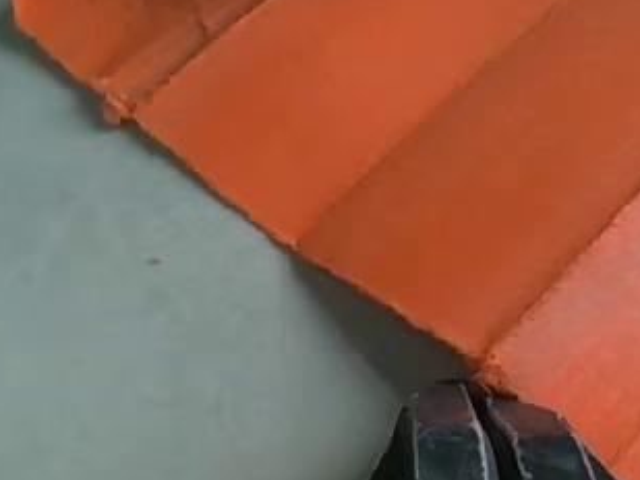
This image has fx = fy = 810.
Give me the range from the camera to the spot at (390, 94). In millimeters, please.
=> 137
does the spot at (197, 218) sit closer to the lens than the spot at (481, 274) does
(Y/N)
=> N.
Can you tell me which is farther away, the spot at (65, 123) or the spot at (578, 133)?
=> spot at (65, 123)
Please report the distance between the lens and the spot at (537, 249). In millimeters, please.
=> 110
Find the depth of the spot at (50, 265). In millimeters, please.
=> 130
